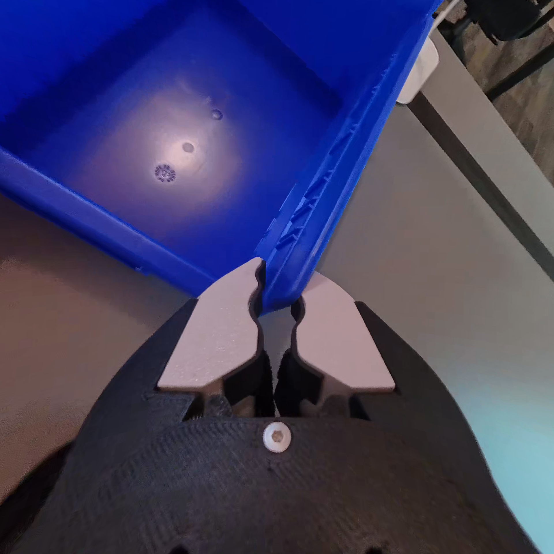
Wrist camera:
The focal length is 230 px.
### What's the distance to the surface at (464, 301) from the camera position?
~0.294 m

### I'd like to know the distance between the surface at (464, 301) and the surface at (368, 35).
~0.305 m

### At what distance from the camera does the surface at (186, 85) appear?
~0.198 m

### What's the depth of the surface at (368, 35) in this frame?
~0.209 m

